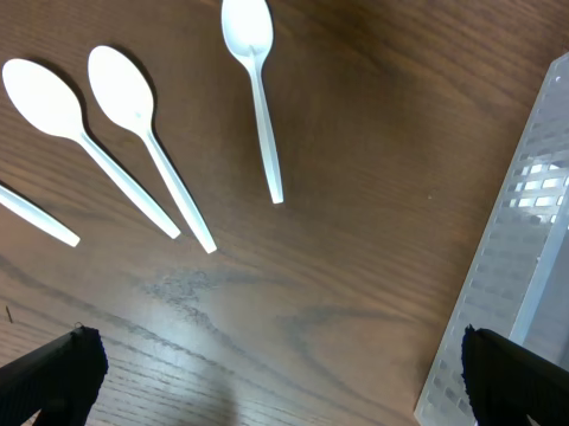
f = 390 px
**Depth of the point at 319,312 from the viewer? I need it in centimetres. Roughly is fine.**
30 cm

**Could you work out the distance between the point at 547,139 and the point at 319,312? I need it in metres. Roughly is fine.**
0.21 m

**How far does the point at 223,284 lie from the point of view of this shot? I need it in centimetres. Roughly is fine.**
30 cm

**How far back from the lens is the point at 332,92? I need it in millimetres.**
304 mm

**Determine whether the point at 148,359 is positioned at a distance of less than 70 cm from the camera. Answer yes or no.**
Yes

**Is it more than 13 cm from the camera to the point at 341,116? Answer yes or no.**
Yes

